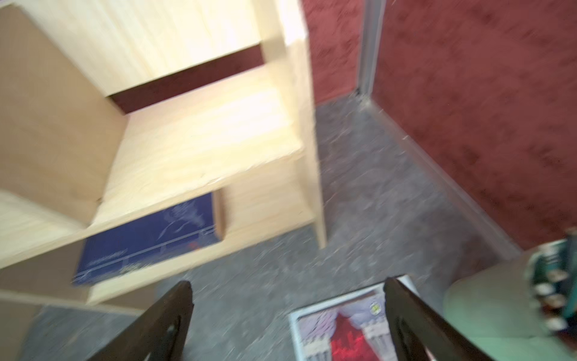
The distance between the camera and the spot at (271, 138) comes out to 7 inches.
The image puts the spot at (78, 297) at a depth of 10 inches.
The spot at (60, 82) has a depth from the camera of 7 inches.
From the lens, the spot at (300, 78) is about 5 inches away.
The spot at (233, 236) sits 11 inches from the camera.
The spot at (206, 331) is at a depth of 13 inches.
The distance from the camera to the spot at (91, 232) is 7 inches.
